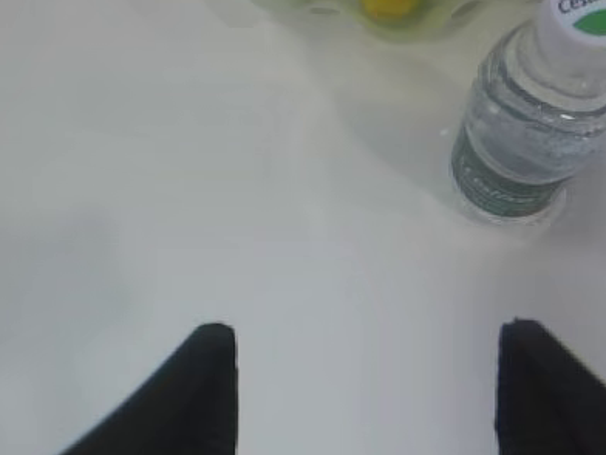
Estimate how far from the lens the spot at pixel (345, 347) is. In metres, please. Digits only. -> 0.385
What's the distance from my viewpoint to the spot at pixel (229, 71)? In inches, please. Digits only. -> 17.1
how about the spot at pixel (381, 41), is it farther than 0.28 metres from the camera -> Yes.
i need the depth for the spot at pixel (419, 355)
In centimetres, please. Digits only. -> 38.1
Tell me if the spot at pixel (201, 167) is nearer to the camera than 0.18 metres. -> No.
